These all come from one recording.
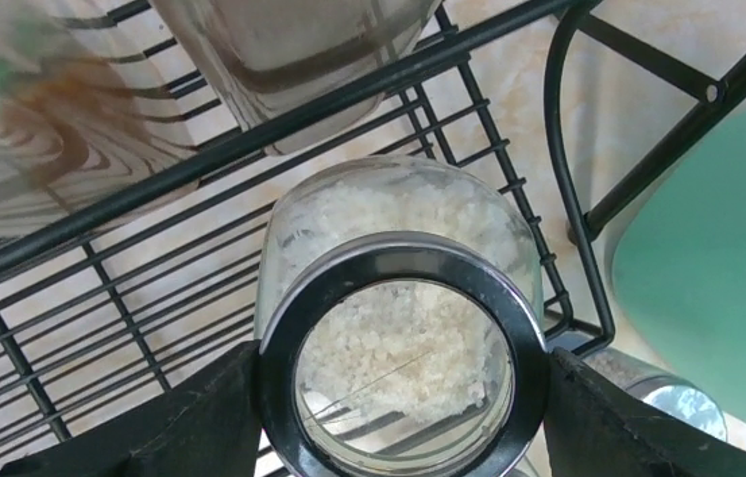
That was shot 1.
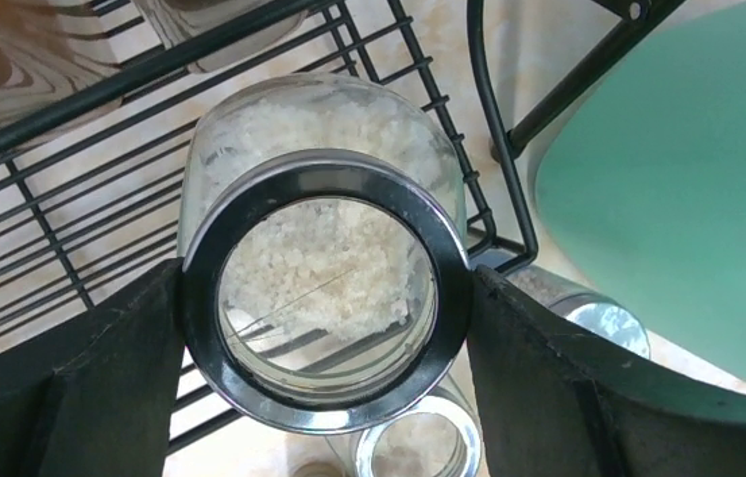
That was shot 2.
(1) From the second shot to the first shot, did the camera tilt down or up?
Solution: up
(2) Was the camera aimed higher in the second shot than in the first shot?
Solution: no
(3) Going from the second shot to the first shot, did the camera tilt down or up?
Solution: up
